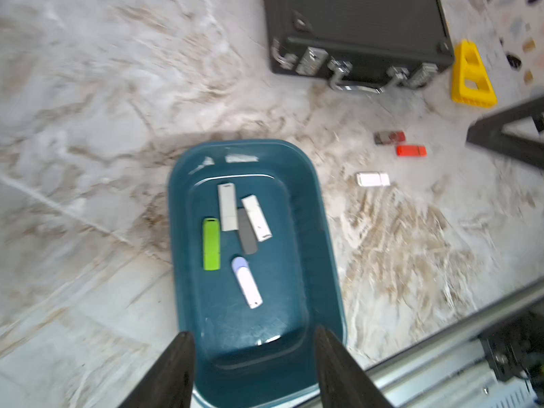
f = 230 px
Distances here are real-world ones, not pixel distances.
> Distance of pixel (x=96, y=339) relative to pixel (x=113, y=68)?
29.8 centimetres
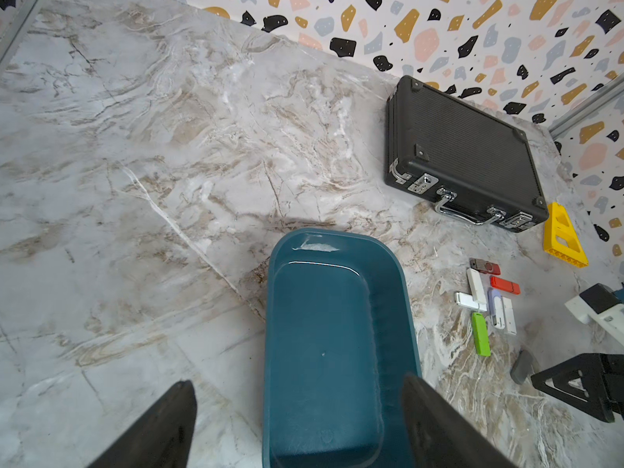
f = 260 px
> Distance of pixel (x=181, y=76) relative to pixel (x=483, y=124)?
53.8 centimetres
